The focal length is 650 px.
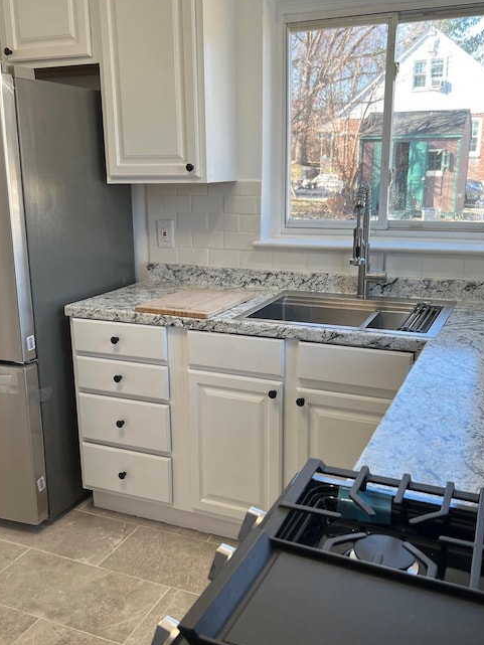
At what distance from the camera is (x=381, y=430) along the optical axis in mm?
1242

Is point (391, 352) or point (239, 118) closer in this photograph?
point (391, 352)

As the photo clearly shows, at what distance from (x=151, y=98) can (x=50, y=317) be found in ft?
3.14

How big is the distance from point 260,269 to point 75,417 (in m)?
1.04

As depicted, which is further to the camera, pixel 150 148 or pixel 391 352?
pixel 150 148

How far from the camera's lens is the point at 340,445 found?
2328 millimetres

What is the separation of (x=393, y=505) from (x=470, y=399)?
2.00 ft

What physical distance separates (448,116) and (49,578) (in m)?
2.35

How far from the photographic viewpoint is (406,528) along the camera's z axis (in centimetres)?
88

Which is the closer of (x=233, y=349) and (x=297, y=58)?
(x=233, y=349)

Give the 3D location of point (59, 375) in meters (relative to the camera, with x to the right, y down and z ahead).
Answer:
(-0.76, 0.22, 2.69)

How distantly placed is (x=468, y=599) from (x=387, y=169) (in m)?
2.30

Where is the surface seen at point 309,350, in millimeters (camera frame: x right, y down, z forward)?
(236, 99, 2268)

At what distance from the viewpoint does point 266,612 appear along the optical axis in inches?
26.4

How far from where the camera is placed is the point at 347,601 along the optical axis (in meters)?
0.69

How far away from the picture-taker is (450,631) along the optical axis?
643 millimetres

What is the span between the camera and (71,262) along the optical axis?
8.78ft

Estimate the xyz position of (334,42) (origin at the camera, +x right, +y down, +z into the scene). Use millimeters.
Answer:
(388, -1174, 2748)

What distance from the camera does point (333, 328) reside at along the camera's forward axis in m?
2.25

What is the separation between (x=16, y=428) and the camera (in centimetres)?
257

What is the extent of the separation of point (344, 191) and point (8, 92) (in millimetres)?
1417
